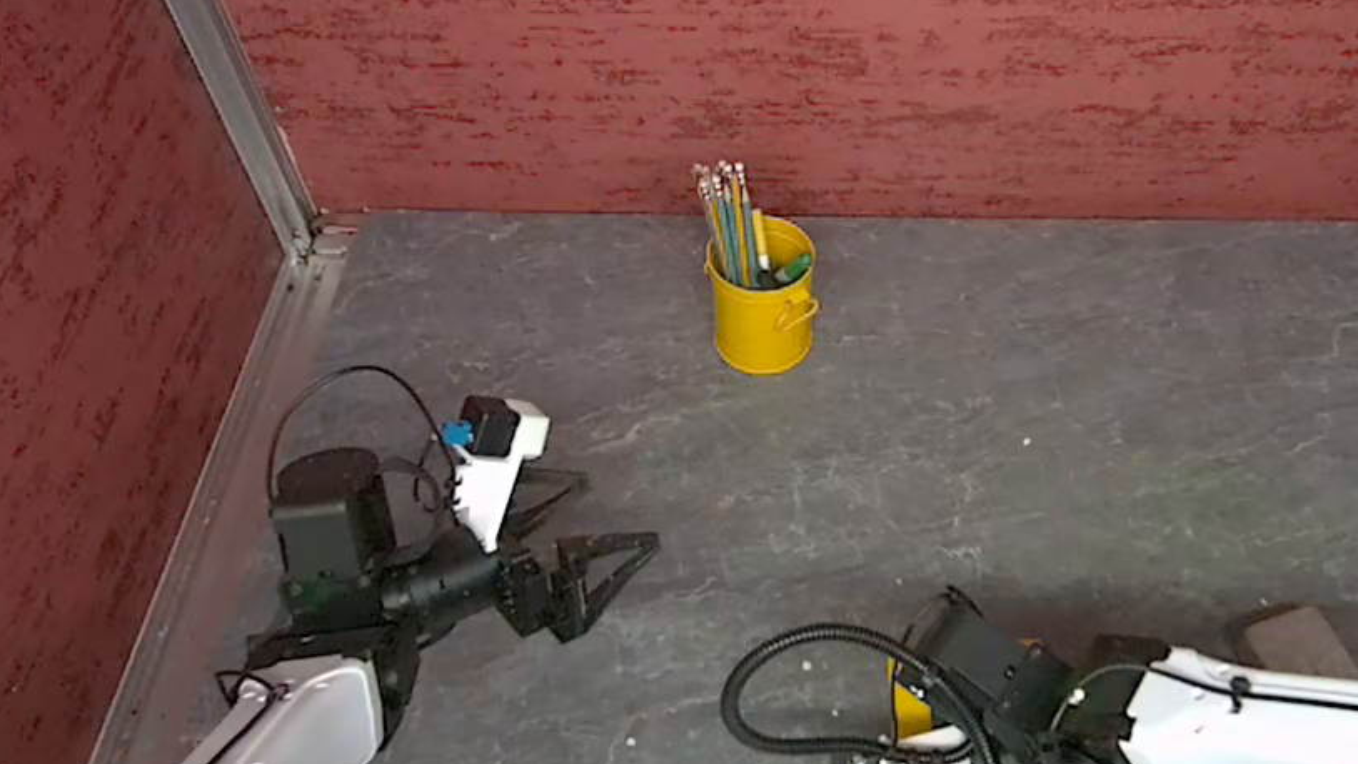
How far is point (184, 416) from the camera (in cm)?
106.1
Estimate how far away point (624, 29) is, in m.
1.09
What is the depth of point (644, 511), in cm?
102.5
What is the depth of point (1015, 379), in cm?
111.9
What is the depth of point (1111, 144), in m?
1.19
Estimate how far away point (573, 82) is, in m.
1.14
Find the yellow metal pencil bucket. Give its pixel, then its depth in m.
(769, 331), 1.068 m
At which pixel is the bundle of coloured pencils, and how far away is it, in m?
(738, 231), 1.043 m
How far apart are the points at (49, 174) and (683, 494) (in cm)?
53.3
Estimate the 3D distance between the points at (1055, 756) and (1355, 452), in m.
0.57
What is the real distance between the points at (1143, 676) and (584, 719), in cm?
46.0
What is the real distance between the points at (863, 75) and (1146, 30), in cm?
25.8
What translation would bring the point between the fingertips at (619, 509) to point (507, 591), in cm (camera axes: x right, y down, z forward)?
-5.8, 4.1, -7.7
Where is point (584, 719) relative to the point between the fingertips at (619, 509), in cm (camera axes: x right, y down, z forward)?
-3.7, 16.6, 6.2
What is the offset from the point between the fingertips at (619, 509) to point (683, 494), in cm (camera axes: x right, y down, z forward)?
2.2, 1.4, 18.9
